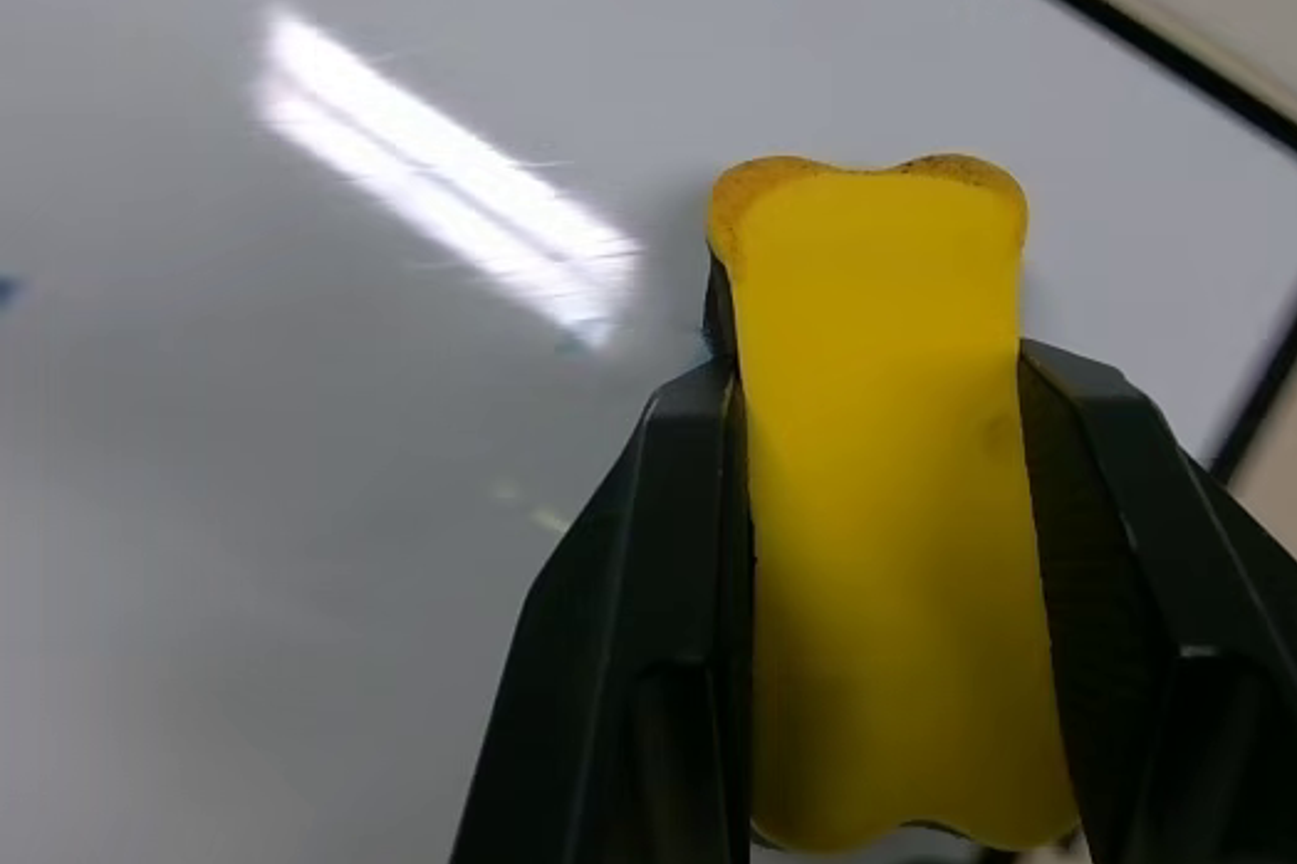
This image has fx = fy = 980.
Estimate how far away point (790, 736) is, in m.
0.083
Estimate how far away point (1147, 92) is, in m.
0.134
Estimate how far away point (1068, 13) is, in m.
0.136
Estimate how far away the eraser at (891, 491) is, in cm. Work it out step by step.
True span ~ 6.2 cm
Edge pixels: (867, 172), (916, 823)
Apparent span = sqrt((916 - 867)**2 + (823 - 172)**2) = 653 px
Depth = focal length * true span / apparent span = 980 * 6.2 / 653 = 9.3 cm
